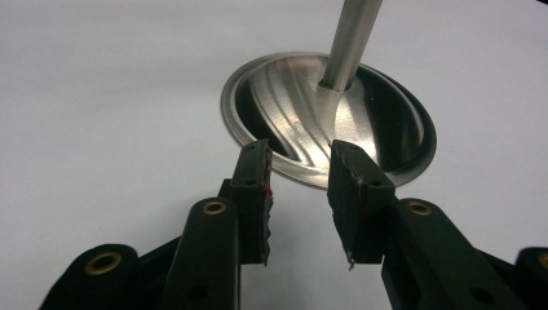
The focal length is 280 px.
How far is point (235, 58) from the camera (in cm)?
23.0
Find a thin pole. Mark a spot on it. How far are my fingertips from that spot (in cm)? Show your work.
Where the fingertips would meet: pixel (298, 160), depth ≈ 11.2 cm
Thin pole: pixel (343, 54), depth ≈ 16.4 cm
Ahead = object depth − fingertip depth = 16.4 − 11.2 = 5.2 cm
Right of the fingertips ≈ 3.1 cm
Down from the fingertips ≈ -6.1 cm
Straight-line distance = √(ahead² + right² + down²) = √(5.2² + 3.1² + (-6.1)²) = 8.6 cm
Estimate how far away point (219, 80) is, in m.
0.205
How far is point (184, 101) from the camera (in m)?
0.184
